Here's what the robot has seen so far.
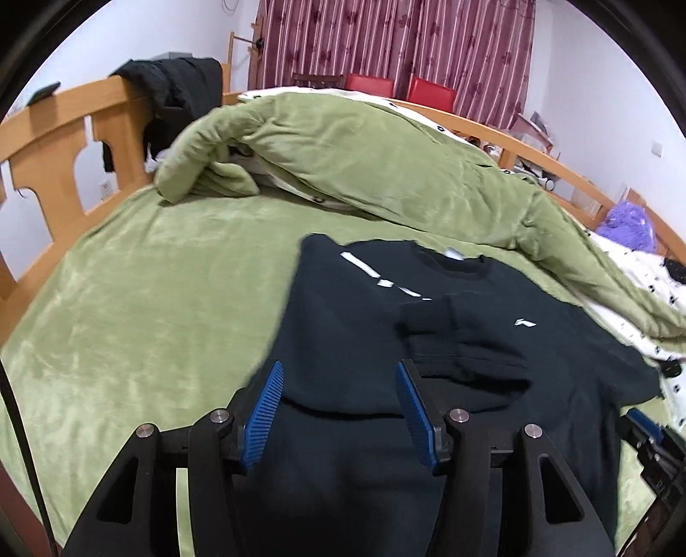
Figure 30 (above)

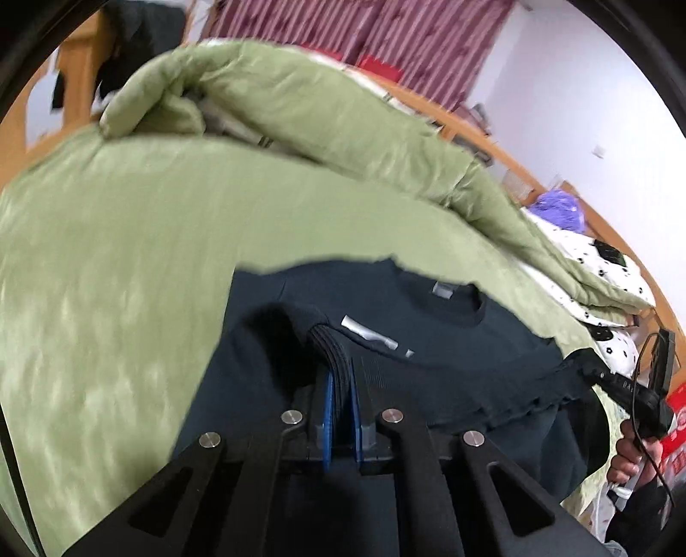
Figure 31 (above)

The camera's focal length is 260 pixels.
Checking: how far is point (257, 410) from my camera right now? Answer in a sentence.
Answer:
I'd say 0.155 meters.
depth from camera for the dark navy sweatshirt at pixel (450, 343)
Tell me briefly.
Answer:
About 0.284 meters.
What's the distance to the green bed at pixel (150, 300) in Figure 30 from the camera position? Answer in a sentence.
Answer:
I'd say 0.316 meters.
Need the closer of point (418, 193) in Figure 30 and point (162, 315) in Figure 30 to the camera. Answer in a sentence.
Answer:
That would be point (162, 315) in Figure 30.
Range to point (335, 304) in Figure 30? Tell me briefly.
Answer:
Maybe 0.327 meters.
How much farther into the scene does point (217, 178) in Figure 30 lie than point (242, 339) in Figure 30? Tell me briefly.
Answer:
Around 0.243 meters deeper.
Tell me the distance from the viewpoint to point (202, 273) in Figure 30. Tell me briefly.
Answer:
0.367 meters or so.
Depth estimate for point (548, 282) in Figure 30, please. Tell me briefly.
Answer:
0.469 meters from the camera.
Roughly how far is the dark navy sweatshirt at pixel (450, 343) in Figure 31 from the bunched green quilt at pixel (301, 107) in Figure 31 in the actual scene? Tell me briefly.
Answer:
Around 0.536 meters.
